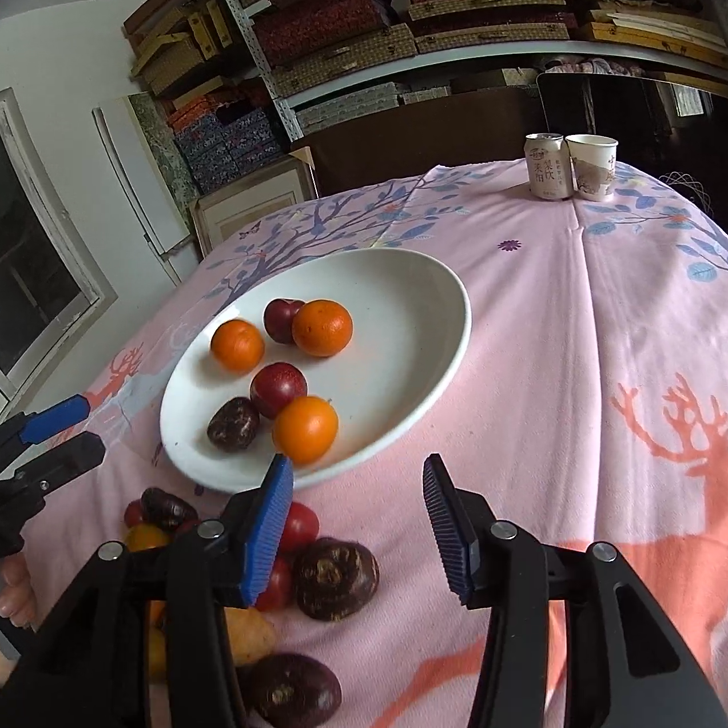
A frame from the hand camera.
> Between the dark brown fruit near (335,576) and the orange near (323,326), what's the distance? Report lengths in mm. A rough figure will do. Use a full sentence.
The dark brown fruit near (335,576) and the orange near (323,326) are 171 millimetres apart.
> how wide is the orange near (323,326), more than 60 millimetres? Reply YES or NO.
NO.
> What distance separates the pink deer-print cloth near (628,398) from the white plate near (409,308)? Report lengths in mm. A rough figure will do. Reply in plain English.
Straight-line distance, the pink deer-print cloth near (628,398) to the white plate near (409,308): 181 millimetres.
